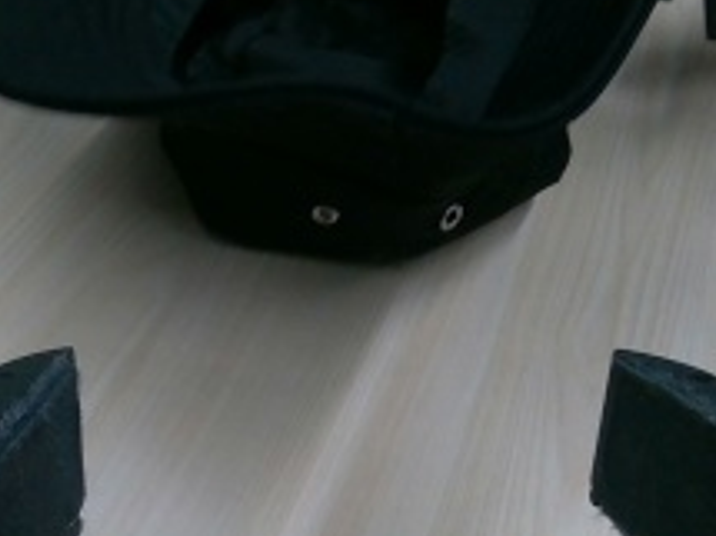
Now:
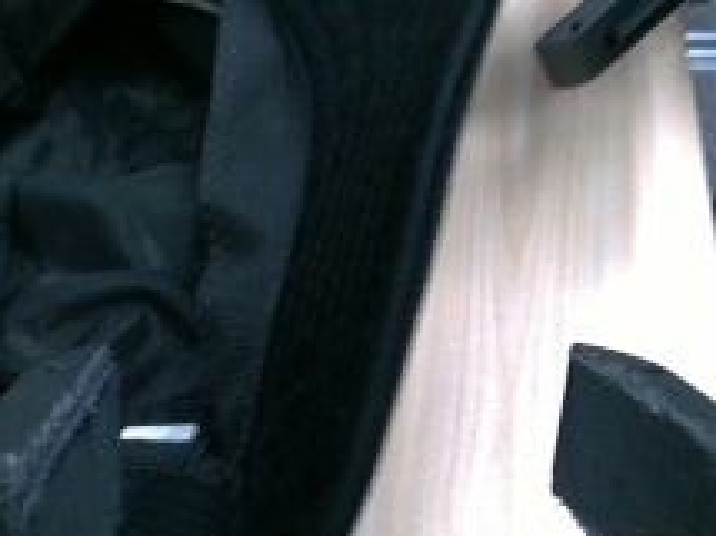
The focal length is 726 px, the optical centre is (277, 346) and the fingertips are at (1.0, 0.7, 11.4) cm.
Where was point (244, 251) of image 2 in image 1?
[474, 52]
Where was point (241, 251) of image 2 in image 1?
[471, 52]
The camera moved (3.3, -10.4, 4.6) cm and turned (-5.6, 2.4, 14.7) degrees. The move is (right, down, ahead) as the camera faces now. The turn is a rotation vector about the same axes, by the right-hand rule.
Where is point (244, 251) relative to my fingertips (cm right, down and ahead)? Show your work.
In image 1: (474, 52)
Lens distortion: small
Corrected for the turn = (474, 52) rotated by (5.6, -2.4, -14.7) degrees = (358, -70)
Parallax in y = -70 − 251 = -321 px
Pixels from centre = -70 − 346 = -416 px
Depth = (focal length × move down − pixels from centre × move ahead) / parallax = (726 × (-10.4) − (-416) × 4.6) / (-321) = (-7550.4 − (-1913.6)) / (-321) = -5636.8 / (-321) = 17.6 cm
Right of the camera = (x − centre x) × depth / focal length = (244 − 277) × 17.6 / 726 = -0.8 cm
Down from the camera = (y − centre y) × depth / focal length = (251 − 346) × 17.6 / 726 = -2.3 cm
Offset = (right, down, depth) − fingertips = (-0.8, -2.3, 17.6) − (1.0, 0.7, 11.4) = (-1.8, -3.0, 6.2) cm
Between the fingers? no
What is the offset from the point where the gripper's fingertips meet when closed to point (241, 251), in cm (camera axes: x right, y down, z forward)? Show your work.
In image 1: (471, 52)
Lens distortion: small
Corrected for the turn = (471, 52) rotated by (5.6, -2.4, -14.7) degrees = (355, -69)
Parallax in y = -69 − 251 = -320 px
Pixels from centre = -69 − 346 = -415 px
Depth = (focal length × move down − pixels from centre × move ahead) / parallax = (726 × (-10.4) − (-415) × 4.6) / (-320) = (-7550.4 − (-1909)) / (-320) = -5641.4 / (-320) = 17.6 cm
Right of the camera = (x − centre x) × depth / focal length = (241 − 277) × 17.6 / 726 = -0.9 cm
Down from the camera = (y − centre y) × depth / focal length = (251 − 346) × 17.6 / 726 = -2.3 cm
Offset = (right, down, depth) − fingertips = (-0.9, -2.3, 17.6) − (1.0, 0.7, 11.4) = (-1.9, -3.0, 6.2) cm
Between the fingers? no
